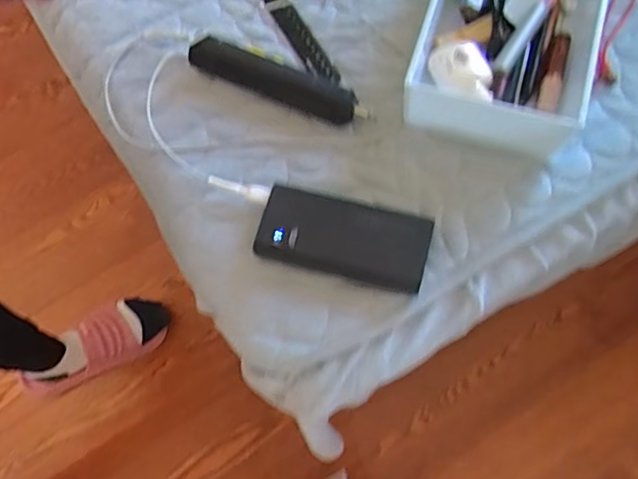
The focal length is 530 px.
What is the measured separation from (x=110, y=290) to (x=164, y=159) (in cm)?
53.3

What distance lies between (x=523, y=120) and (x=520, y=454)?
1.985ft

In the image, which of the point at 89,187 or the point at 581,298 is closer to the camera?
the point at 581,298

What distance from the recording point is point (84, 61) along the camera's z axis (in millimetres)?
550

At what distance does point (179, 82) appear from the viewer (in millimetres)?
519

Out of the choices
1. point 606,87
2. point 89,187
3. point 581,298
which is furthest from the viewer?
point 89,187

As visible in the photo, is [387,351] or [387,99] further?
[387,99]

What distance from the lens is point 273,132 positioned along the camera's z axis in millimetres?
491

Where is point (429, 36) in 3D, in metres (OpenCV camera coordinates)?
(0.099, -0.180, 0.467)

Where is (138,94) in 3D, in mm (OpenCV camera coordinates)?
(-171, -138, 512)

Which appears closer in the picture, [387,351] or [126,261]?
[387,351]

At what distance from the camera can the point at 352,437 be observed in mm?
848

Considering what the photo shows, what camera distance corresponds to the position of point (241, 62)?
49.9 centimetres

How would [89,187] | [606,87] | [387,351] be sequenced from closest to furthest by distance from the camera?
[387,351], [606,87], [89,187]

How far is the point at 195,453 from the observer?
0.871 m

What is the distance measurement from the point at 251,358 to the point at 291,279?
0.077 m

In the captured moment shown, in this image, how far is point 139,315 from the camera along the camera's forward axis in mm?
890

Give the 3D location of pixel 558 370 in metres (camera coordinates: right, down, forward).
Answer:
(0.392, 0.215, 0.850)

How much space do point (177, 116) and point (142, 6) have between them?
138 mm

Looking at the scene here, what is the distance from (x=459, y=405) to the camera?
0.853m

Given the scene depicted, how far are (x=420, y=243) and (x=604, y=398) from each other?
2.004 feet

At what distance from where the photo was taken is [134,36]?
534mm

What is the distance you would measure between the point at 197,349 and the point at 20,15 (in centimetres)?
70.5
